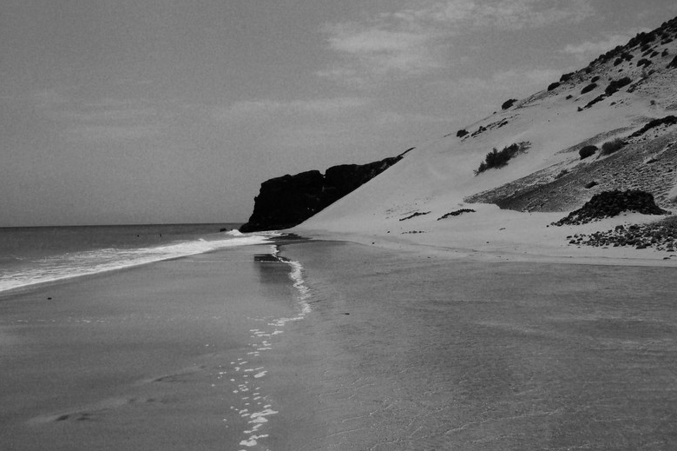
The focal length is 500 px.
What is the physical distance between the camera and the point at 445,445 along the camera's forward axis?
2930 millimetres

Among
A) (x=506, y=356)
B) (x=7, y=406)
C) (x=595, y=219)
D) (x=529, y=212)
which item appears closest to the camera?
(x=7, y=406)

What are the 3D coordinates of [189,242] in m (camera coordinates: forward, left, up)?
(44.70, 13.65, -1.52)

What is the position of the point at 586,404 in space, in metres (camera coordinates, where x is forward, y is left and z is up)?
(3.46, -1.65, -1.20)

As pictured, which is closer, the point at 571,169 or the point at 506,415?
the point at 506,415

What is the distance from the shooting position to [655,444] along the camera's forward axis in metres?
2.88

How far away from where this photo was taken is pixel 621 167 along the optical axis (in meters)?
23.0

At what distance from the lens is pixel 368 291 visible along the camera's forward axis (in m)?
9.00

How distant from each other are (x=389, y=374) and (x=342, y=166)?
234ft

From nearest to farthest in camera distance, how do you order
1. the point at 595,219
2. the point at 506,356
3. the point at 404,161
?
the point at 506,356
the point at 595,219
the point at 404,161

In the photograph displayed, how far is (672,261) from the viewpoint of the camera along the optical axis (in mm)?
10898

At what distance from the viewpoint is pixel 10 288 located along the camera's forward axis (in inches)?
508

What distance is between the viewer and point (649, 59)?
41.3 metres

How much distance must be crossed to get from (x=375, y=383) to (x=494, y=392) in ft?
2.98

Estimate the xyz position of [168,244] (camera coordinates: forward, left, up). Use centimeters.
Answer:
(4135, 1443, -163)

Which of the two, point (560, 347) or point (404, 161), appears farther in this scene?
point (404, 161)

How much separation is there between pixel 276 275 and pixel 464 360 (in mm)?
9026

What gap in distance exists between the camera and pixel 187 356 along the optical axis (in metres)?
5.24

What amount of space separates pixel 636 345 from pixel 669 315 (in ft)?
4.93

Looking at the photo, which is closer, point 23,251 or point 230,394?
point 230,394

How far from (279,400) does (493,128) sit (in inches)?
1742

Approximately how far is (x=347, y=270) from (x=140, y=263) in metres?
10.7

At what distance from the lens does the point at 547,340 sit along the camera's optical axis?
5175 millimetres
